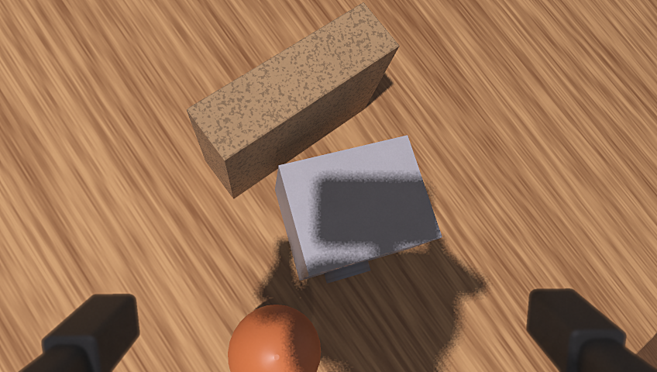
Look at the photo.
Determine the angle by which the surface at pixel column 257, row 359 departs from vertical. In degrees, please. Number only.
67
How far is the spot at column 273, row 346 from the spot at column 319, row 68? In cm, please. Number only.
15.9
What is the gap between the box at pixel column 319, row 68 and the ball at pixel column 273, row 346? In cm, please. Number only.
7.8
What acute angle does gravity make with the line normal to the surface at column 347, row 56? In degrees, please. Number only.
0
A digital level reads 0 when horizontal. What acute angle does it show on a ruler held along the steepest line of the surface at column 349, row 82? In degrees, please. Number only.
89
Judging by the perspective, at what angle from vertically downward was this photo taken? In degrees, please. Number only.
17
